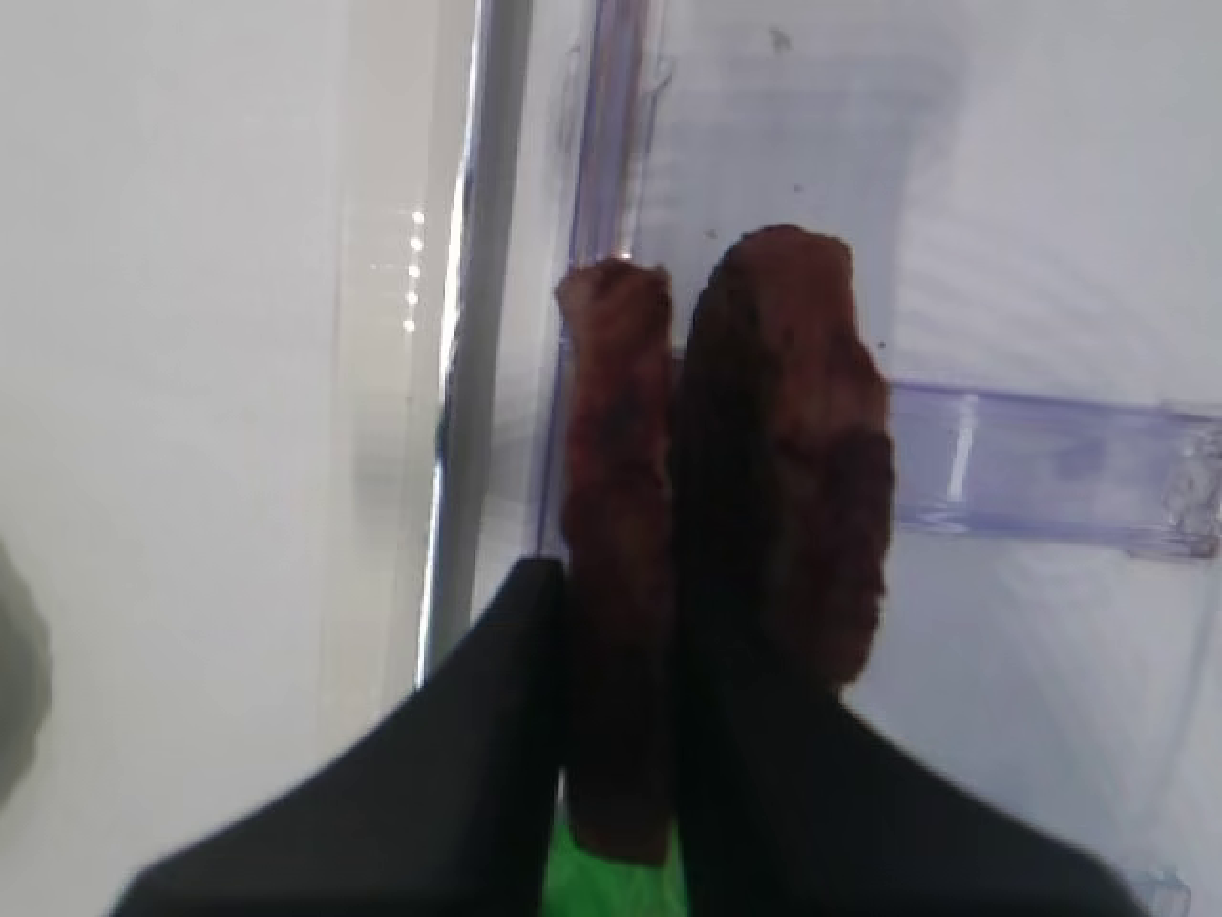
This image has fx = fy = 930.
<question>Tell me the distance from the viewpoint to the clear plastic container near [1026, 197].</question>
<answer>Somewhere near 203 millimeters.</answer>
